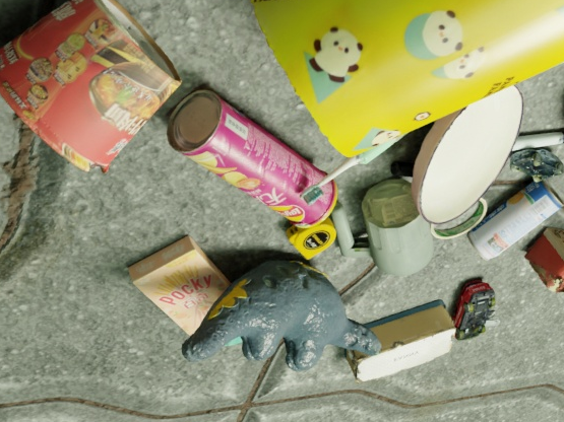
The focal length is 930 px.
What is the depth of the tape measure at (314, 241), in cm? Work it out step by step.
Edge pixels: (290, 243), (334, 227)
Physical span ≈ 5.9 cm
Span in the image = sqrt((334 - 290)^2 + (243 - 227)^2) = 47 px
Distance = focal length * physical span / span in the image = 930 * 5.9 / 47 = 116.7 cm
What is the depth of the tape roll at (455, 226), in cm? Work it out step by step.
Edge pixels: (432, 236), (487, 205)
Physical span ≈ 8.6 cm
Span in the image = sqrt((487 - 432)^2 + (236 - 205)^2) = 63 px
Distance = focal length * physical span / span in the image = 930 * 8.6 / 63 = 127.0 cm
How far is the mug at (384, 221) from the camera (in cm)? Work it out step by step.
Edge pixels: (370, 187), (410, 275)
Physical span ≈ 12.3 cm
Span in the image = sqrt((410 - 370)^2 + (275 - 187)^2) = 97 px
Distance = focal length * physical span / span in the image = 930 * 12.3 / 97 = 117.9 cm
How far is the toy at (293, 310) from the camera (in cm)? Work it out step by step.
Edge pixels: (195, 329), (380, 348)
Physical span ≈ 23.8 cm
Span in the image = sqrt((380 - 195)^2 + (348 - 329)^2) = 186 px
Distance = focal length * physical span / span in the image = 930 * 23.8 / 186 = 119.0 cm
